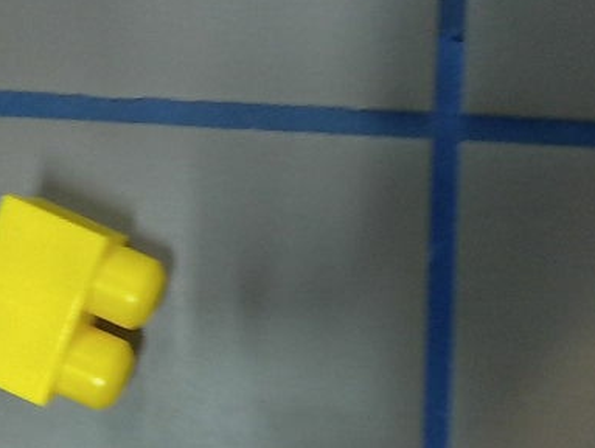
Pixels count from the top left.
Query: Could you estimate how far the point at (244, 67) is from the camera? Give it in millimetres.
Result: around 268 mm
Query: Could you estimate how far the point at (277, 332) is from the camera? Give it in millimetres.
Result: around 267 mm
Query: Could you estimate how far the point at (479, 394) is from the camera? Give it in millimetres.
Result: around 265 mm
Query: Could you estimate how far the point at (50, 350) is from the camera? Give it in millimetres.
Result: around 238 mm
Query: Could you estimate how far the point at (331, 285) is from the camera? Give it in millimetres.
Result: around 267 mm
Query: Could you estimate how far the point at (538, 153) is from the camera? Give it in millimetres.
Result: around 265 mm
